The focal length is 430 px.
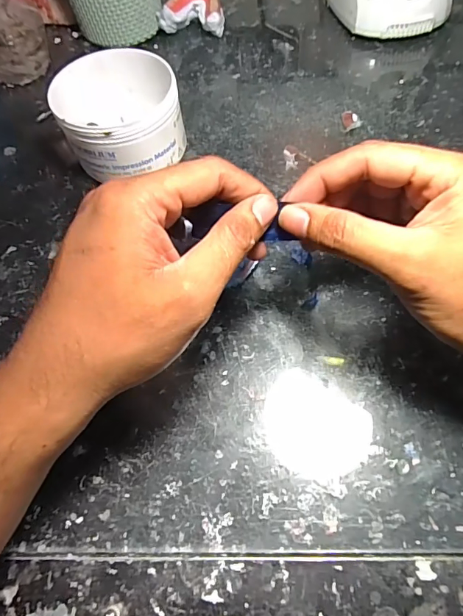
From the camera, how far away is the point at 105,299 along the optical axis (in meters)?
0.172

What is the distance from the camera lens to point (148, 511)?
236 mm

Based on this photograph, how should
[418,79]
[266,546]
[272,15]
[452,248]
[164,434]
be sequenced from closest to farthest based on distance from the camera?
1. [452,248]
2. [266,546]
3. [164,434]
4. [418,79]
5. [272,15]

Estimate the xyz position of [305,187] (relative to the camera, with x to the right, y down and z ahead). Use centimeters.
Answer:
(3.7, -6.0, 20.8)

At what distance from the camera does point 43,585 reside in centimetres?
22.7

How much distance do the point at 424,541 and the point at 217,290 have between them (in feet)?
0.552

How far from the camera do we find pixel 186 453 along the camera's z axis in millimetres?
248

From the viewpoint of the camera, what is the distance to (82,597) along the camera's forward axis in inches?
8.76

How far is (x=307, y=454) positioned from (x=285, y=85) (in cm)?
33.5

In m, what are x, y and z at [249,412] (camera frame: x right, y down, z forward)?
(0.011, 0.062, 0.256)

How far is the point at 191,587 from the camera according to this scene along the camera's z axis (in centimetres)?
22.0

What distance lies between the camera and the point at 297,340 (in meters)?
0.274

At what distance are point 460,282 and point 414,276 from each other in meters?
0.019

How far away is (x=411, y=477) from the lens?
23.1 cm

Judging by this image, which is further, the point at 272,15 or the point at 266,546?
the point at 272,15

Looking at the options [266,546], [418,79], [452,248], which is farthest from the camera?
[418,79]

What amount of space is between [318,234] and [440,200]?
0.056 metres

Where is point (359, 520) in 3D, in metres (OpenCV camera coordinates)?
(0.068, 0.112, 0.225)

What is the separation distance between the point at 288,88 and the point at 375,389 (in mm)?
296

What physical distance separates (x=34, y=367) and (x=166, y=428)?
0.102 metres

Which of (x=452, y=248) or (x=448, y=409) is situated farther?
(x=448, y=409)

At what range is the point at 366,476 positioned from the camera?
0.766ft

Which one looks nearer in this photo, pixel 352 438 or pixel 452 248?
pixel 452 248
